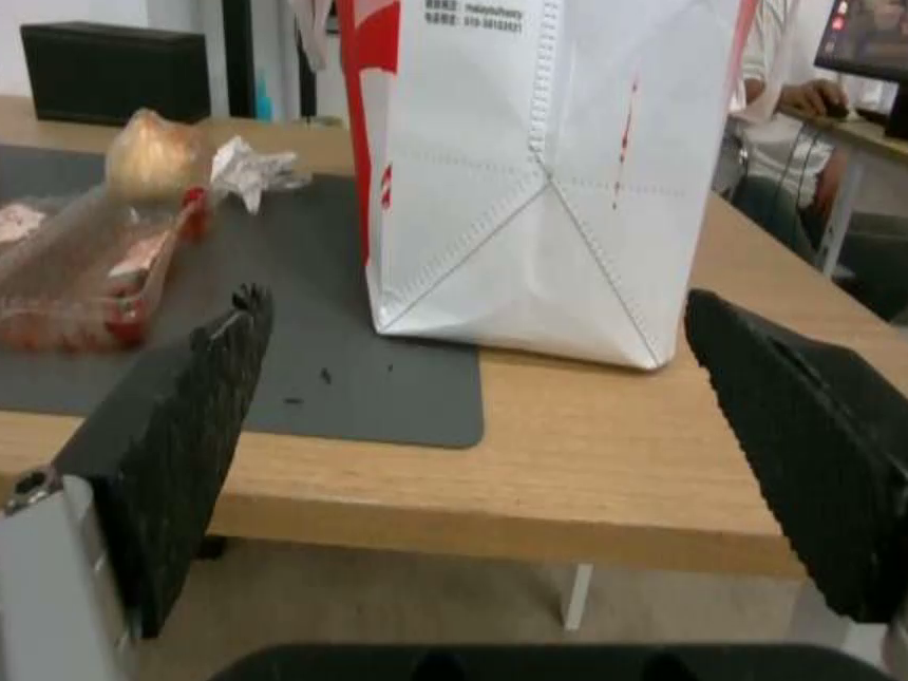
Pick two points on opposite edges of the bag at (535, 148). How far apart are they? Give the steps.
Real size ~ 23.6 cm
Edges: (354, 148), (718, 148)
Apparent size = 718 - 354 = 364 px
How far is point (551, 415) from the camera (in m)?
0.32
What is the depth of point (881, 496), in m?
0.07
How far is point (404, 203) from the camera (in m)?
0.34
